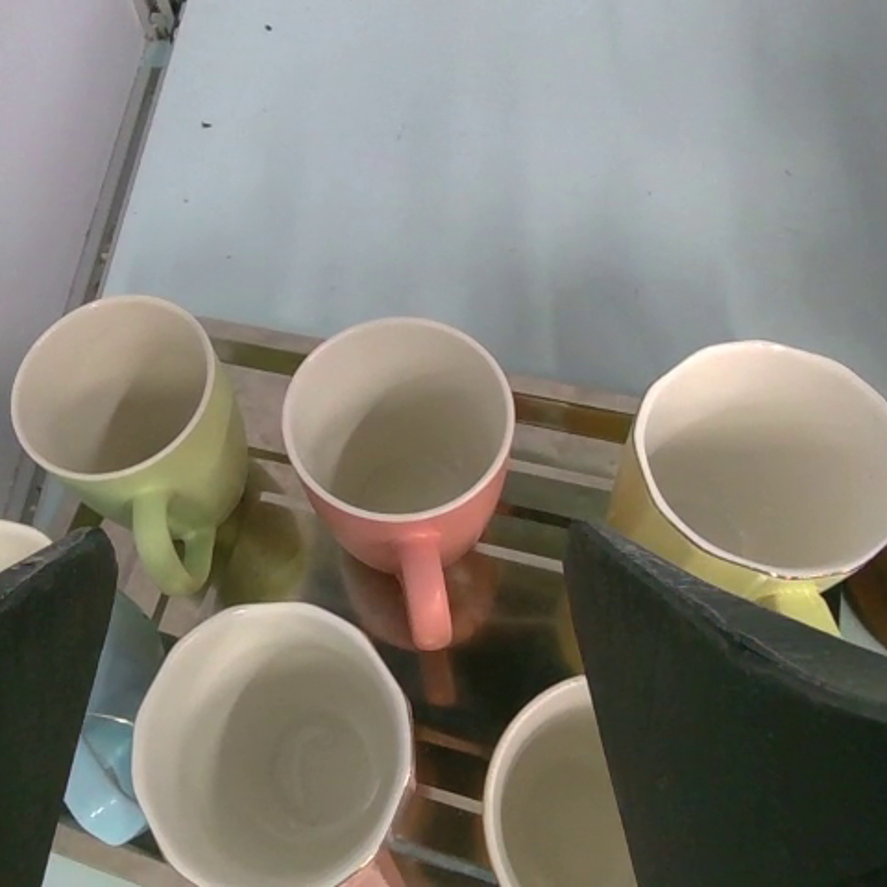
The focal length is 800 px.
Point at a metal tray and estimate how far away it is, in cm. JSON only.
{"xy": [472, 682], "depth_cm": 33.6}
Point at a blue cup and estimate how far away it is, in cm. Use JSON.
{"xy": [100, 795], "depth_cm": 23.7}
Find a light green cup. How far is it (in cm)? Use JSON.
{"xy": [128, 425], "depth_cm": 37.2}
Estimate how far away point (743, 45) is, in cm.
47.5
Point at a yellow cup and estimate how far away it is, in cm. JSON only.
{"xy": [771, 472], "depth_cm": 29.4}
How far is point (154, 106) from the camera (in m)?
0.530
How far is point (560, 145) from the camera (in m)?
0.460
